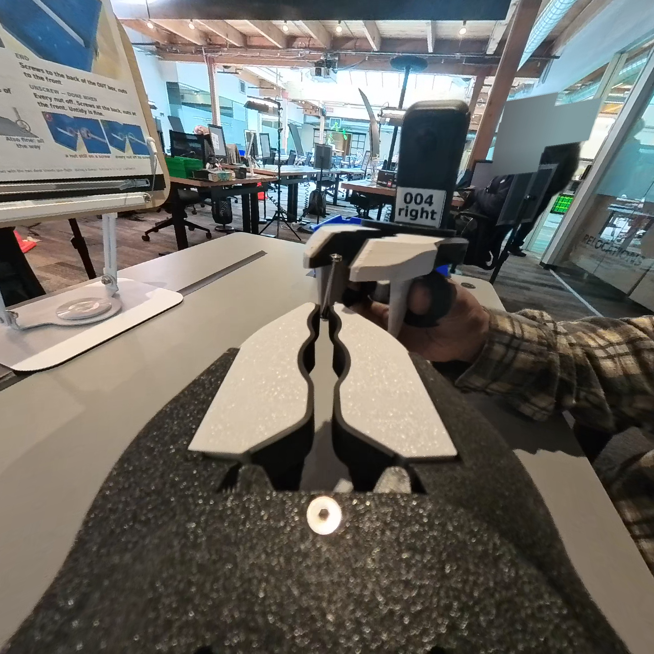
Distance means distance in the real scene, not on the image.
distance from pixel [37, 15] to pixel [137, 364]? Round it.
Answer: approximately 14 inches
How far away from the viewer does pixel [561, 76] sit? Round it.
Answer: approximately 181 inches
Relative to the camera, is pixel [425, 468] nearer than pixel [652, 207]? (Y/N)
Answer: Y
Estimate the camera's range to pixel [360, 310]. Round it.
Answer: approximately 8 inches
For this image, determine the depth of pixel [37, 15]. Round it.
Answer: approximately 11 inches
Measure the straight-line distance from pixel [425, 468] to pixel [652, 207]. Round it.
Answer: approximately 154 inches
